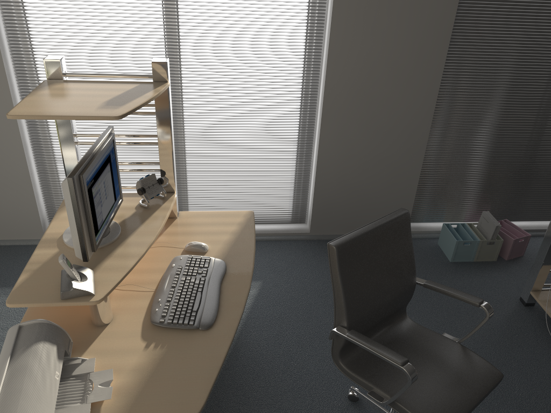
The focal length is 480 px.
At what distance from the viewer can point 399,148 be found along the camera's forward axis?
3467mm

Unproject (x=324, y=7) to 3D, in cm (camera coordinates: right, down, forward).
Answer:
(30, -125, 298)

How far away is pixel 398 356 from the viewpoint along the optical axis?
1.74 metres

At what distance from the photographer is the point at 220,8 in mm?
3043

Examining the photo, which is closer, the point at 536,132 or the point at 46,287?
the point at 46,287

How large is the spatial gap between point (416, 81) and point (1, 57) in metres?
2.63

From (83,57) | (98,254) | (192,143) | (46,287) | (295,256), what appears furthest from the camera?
(295,256)

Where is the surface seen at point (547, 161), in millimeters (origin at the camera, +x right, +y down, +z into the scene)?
(2128, -356, 3733)

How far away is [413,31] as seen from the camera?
305 cm

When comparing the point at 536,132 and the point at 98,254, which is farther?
the point at 536,132

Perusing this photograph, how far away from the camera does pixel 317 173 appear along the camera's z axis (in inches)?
138

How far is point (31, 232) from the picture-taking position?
3517mm

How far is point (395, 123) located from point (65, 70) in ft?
7.08

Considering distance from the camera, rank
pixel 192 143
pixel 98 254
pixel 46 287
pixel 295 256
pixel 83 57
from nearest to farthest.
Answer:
pixel 46 287 → pixel 98 254 → pixel 83 57 → pixel 192 143 → pixel 295 256

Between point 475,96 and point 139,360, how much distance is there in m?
2.88

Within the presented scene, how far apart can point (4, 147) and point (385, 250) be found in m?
2.60

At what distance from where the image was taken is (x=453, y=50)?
3.21 metres

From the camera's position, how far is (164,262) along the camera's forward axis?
2.24m

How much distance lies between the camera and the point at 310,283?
331 cm

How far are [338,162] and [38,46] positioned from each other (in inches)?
84.1

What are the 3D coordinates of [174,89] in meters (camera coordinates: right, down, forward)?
(-0.67, -0.77, 3.15)

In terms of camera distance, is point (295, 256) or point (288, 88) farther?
point (295, 256)

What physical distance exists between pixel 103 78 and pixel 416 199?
97.3 inches
